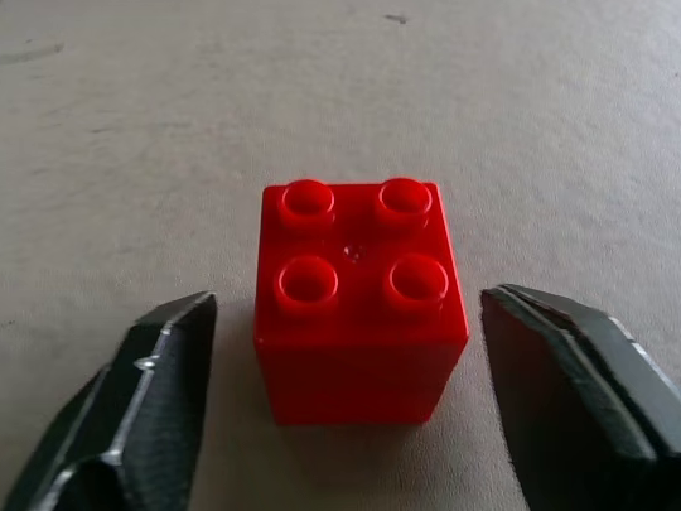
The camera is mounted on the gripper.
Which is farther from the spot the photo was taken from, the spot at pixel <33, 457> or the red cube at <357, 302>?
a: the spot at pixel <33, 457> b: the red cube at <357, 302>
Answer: b
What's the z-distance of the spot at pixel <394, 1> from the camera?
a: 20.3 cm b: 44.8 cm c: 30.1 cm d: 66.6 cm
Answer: a
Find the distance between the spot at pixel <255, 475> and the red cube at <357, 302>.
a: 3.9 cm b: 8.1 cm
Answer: a
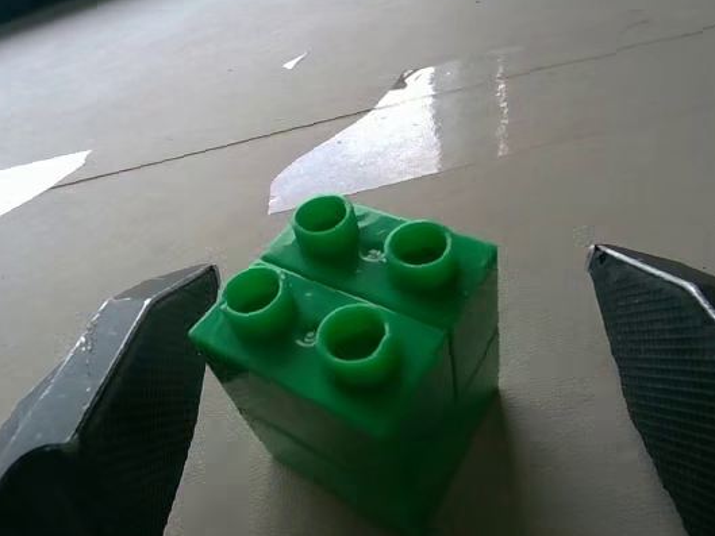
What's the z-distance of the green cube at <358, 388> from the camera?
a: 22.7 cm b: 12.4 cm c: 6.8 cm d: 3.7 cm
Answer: c
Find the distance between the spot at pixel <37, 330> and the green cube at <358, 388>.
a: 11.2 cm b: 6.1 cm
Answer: a
